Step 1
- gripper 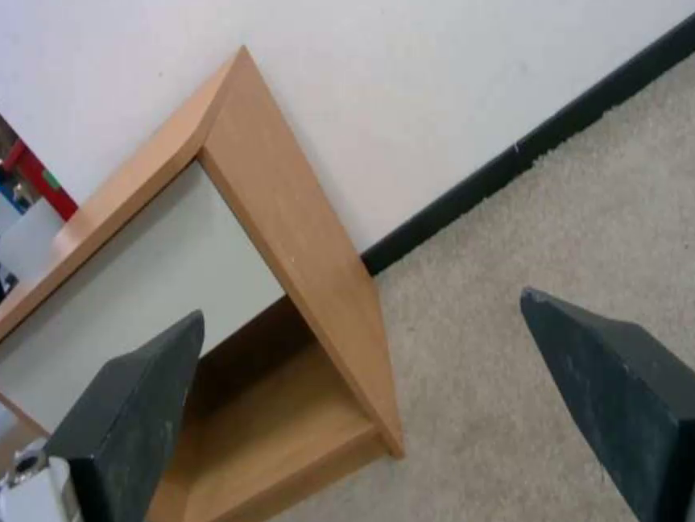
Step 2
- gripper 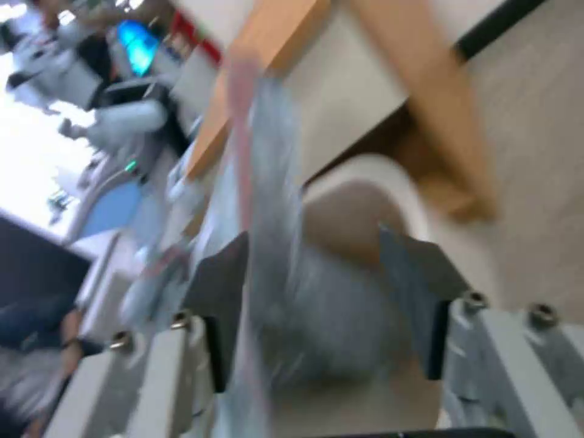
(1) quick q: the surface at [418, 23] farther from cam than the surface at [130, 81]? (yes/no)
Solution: No.
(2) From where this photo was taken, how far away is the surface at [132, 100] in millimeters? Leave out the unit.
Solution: 1813
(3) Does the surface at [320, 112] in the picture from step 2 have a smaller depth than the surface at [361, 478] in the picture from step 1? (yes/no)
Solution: Yes.
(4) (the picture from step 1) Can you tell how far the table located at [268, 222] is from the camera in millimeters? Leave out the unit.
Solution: 449
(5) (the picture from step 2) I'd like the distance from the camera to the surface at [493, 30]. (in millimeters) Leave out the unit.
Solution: 678
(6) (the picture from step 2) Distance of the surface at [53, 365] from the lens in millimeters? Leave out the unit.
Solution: 1417
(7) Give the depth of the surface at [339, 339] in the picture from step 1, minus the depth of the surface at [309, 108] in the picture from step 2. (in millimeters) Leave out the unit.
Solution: 70
